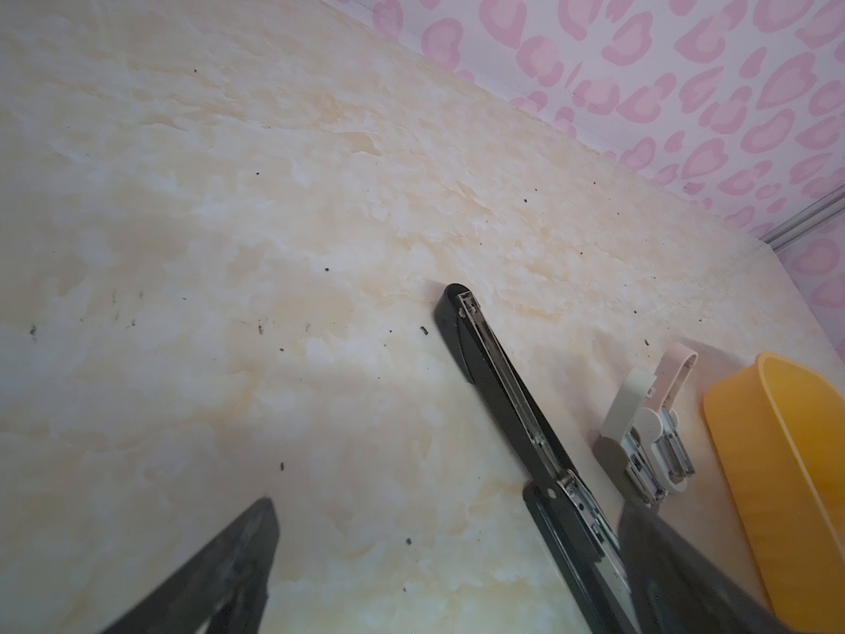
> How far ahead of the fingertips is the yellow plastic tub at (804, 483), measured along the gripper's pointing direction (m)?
0.122
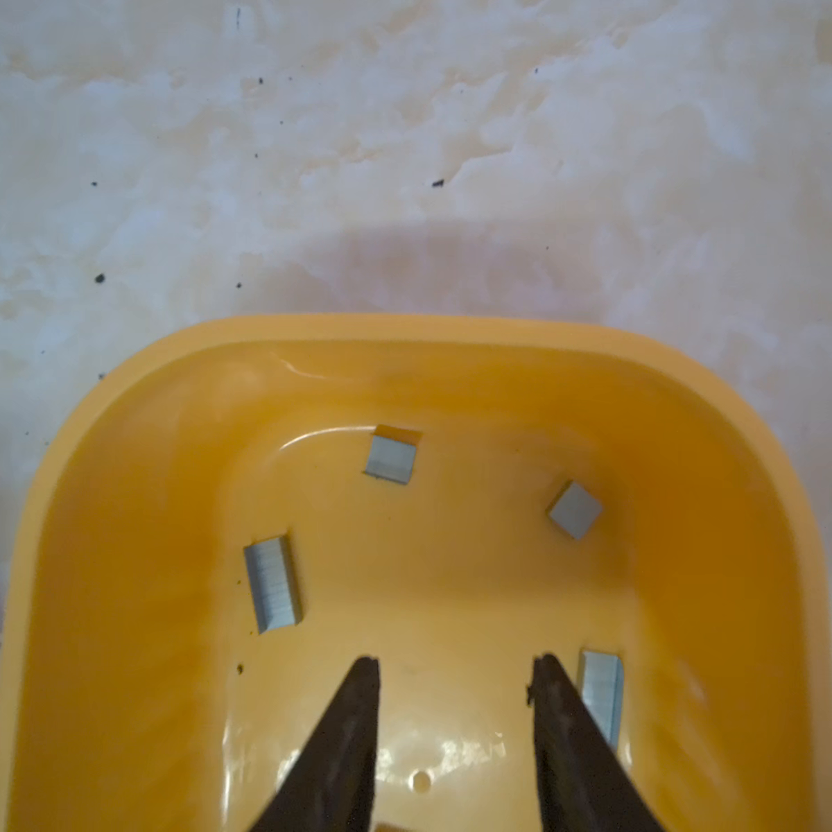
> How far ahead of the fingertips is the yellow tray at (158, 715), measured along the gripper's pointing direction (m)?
0.021
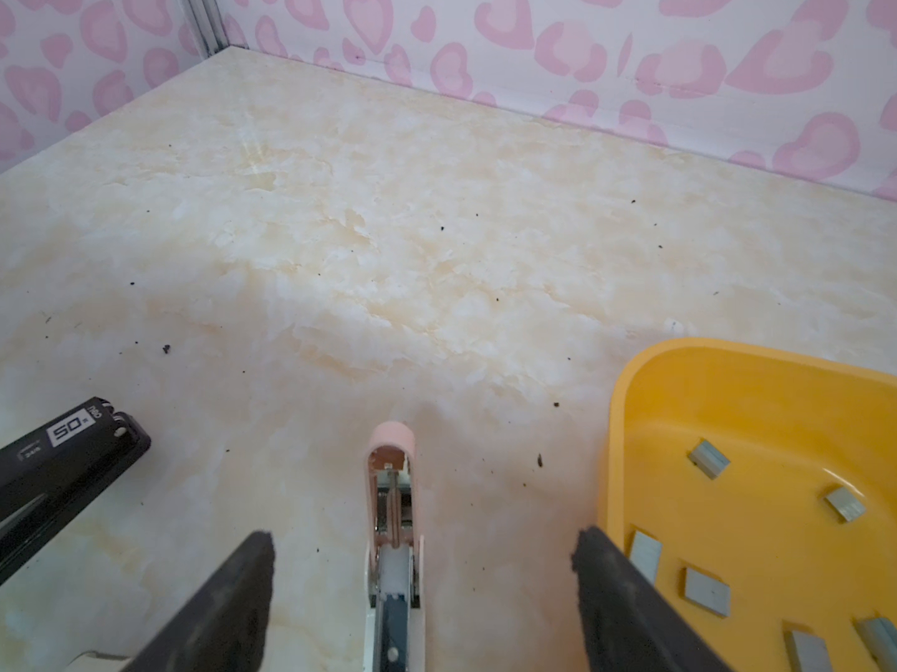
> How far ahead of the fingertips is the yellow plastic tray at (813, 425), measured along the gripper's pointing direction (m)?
0.105
